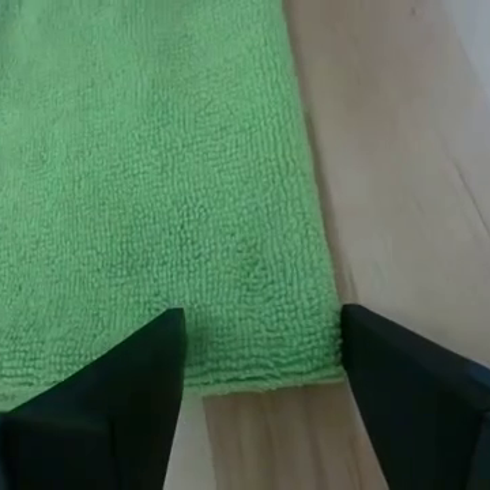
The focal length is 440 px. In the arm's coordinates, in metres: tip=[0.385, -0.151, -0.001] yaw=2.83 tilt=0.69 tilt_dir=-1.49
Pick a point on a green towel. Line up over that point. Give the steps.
Green towel: at (48, 184)
Where the gripper would land: (262, 327)
Offset right in the image ≈ -0.070 m
Offset up in the image ≈ 0.048 m
Image right, in the arm's axes = (cos(yaw), sin(yaw)) = (cos(2.83), sin(2.83)) = (-0.952, 0.307)
Image up, in the arm's axes = (-sin(yaw), cos(yaw)) = (-0.307, -0.952)
Move = offset right × image right + offset up × image up = -0.070 × (-0.952, 0.307) + 0.048 × (-0.307, -0.952) = (0.052, -0.067) m
Goal = tip + move = (0.385, -0.151) + (0.052, -0.067) = (0.437, -0.218) m
Length of the move = √(0.052² + (-0.067)²) = 0.085 m
Lined up to begin with (within 0.02 m)? 0.085 ≥ 0.02, so no
